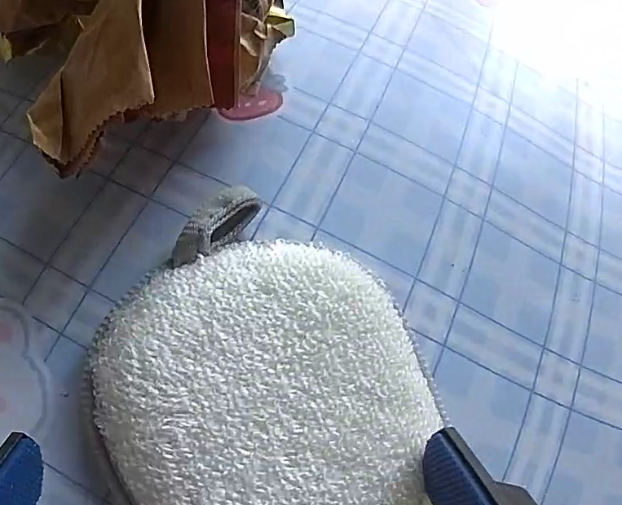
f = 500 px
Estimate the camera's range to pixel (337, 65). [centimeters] Looks like 19.0 cm.
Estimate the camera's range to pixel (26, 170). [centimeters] Looks like 14.8 cm.
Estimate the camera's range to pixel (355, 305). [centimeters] Looks like 13.1 cm.
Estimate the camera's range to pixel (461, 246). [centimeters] Looks like 16.5 cm.
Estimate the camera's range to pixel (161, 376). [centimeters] Looks like 11.2 cm.
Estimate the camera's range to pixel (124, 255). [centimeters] Looks like 14.2 cm.
